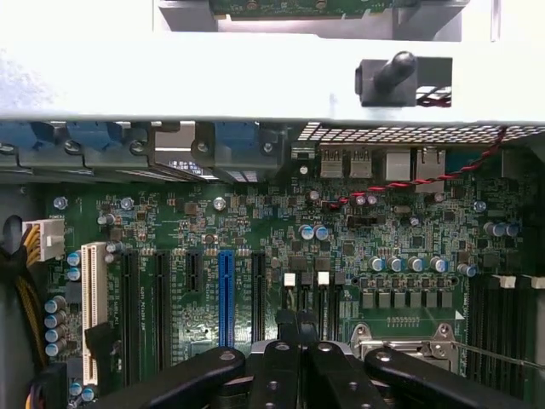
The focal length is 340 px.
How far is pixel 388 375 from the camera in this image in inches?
3.56

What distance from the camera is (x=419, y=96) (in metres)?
0.066

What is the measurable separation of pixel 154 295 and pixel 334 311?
116mm

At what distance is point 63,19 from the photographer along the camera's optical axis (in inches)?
8.74

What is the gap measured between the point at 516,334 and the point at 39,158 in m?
0.283

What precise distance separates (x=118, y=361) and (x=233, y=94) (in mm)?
215

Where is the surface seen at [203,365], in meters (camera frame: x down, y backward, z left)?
(0.043, -0.091, 0.018)

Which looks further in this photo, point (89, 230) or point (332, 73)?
point (89, 230)

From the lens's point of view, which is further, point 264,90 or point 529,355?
point 529,355

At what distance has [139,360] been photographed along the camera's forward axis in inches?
8.46

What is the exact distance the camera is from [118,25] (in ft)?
0.732

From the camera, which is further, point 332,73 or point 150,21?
point 150,21

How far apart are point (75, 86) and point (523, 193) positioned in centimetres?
26.0

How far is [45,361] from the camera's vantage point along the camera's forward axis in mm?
211

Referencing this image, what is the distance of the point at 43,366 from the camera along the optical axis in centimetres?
21.0

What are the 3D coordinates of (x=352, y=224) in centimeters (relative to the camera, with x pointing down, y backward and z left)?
(1.0, -20.8, -5.1)

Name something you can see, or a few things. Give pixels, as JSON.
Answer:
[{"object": "twisted red-black wire", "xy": [409, 183]}]

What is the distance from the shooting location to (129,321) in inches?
8.29
